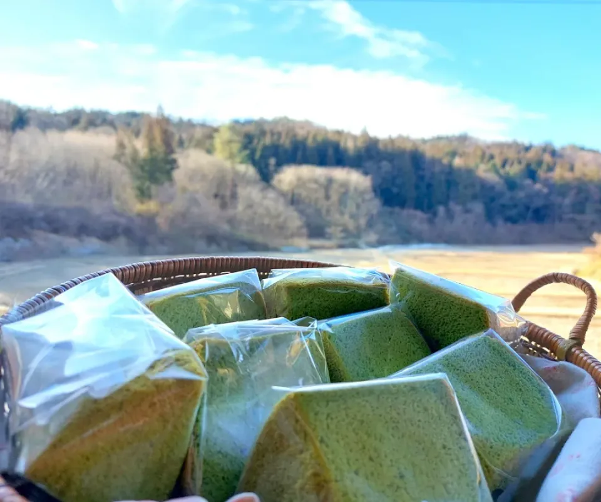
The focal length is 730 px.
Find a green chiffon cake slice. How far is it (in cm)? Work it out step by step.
Pixel: (367, 446)
Opposite edges: (253, 450), (471, 440)
Size in the image = √((471 − 253)² + (450 − 440)²) = 218 px
Real size ≈ 9.0 cm
Distance from the camera = focal length × real size / size in the image = 730 × 9.0 / 218 = 30.1 cm
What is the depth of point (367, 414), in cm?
30.6
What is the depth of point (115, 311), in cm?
33.9
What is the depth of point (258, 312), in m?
0.430
